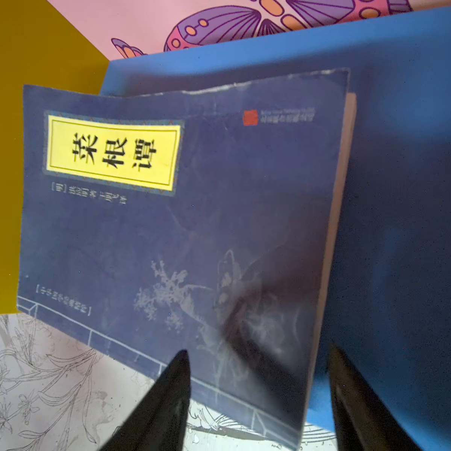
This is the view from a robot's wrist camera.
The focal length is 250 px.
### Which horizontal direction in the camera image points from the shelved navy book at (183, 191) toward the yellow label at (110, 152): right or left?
left

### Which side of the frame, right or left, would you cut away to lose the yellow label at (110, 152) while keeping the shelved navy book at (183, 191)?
left

